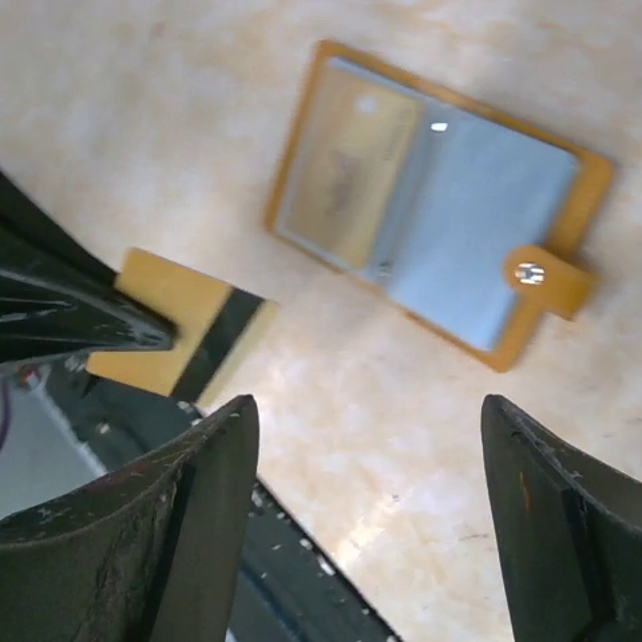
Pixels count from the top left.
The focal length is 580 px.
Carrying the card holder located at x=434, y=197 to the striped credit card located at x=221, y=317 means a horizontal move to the left in the frame.
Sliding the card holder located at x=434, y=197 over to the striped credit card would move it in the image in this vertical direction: down.
